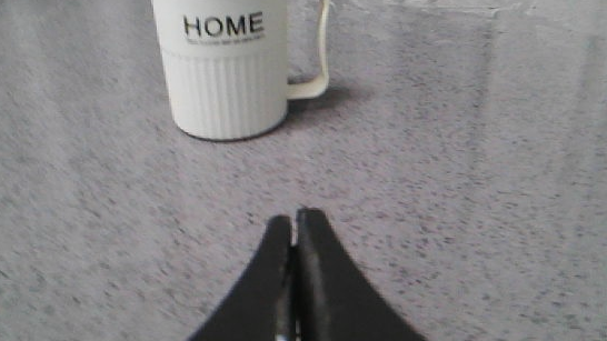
<question>For alignment with the cup seen at (218, 4), how should the TCP move across and up or down in its own frame? Use a full sentence.</question>
<answer>The gripper is lined up with the cup seen at (218, 4) once it moves 4.1 cm left and 2.1 cm up.</answer>
